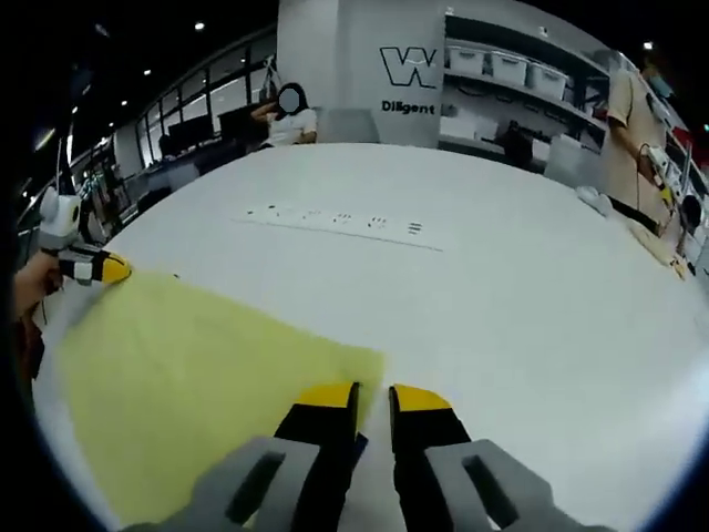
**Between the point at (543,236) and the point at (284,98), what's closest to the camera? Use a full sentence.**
In the depth comparison of the point at (543,236) and the point at (284,98), the closer one is the point at (543,236).

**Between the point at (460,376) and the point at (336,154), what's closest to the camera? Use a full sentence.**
In the depth comparison of the point at (460,376) and the point at (336,154), the closer one is the point at (460,376).

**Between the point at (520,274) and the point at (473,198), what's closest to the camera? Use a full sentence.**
In the depth comparison of the point at (520,274) and the point at (473,198), the closer one is the point at (520,274).

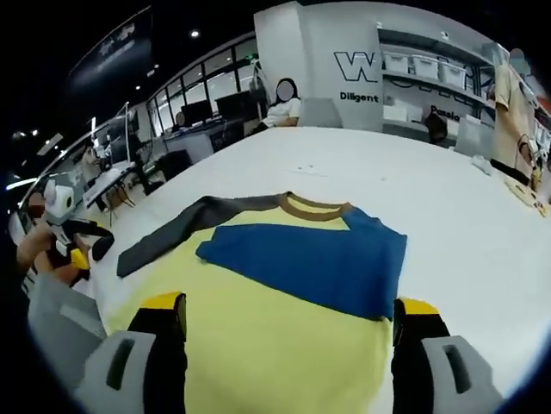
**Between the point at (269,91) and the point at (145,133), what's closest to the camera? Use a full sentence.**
In the depth comparison of the point at (269,91) and the point at (145,133), the closer one is the point at (269,91).

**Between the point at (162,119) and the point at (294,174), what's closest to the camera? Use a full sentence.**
In the depth comparison of the point at (162,119) and the point at (294,174), the closer one is the point at (294,174).

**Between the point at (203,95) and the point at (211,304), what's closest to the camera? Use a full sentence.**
In the depth comparison of the point at (203,95) and the point at (211,304), the closer one is the point at (211,304).

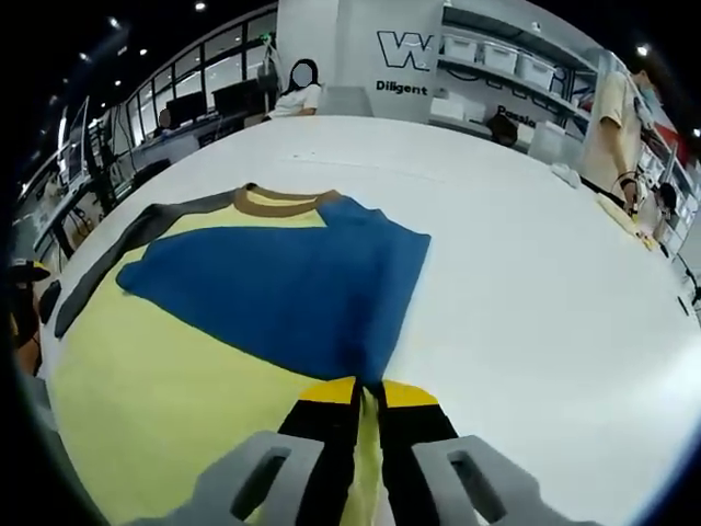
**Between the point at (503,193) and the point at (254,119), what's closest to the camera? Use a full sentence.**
In the depth comparison of the point at (503,193) and the point at (254,119), the closer one is the point at (503,193).

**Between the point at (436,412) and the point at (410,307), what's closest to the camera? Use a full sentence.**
In the depth comparison of the point at (436,412) and the point at (410,307), the closer one is the point at (436,412).

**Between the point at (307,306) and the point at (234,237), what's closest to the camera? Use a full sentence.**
In the depth comparison of the point at (307,306) and the point at (234,237), the closer one is the point at (307,306).

